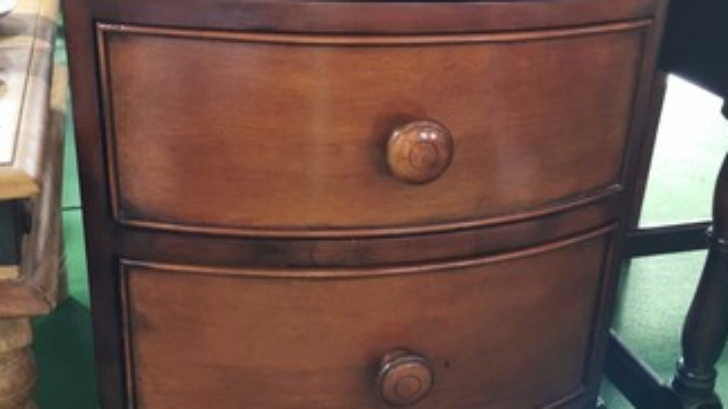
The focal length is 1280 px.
Q1. please estimate depth for the middle drawer at (360, 129)
Give it in inches.
A1. 37.5

Q2. Which one's nearer, the dark wooden table at (717, 19) or the bedside chest of drawers at (351, 97)?
A2. bedside chest of drawers

Q3. If you measured straight from the dark wooden table at (717, 19) to the bedside chest of drawers at (351, 97) with a ruler, what would you get in inches?
A3. 16.4

Q4. The middle drawer at (360, 129) — real length in inches?
A4. 15.4

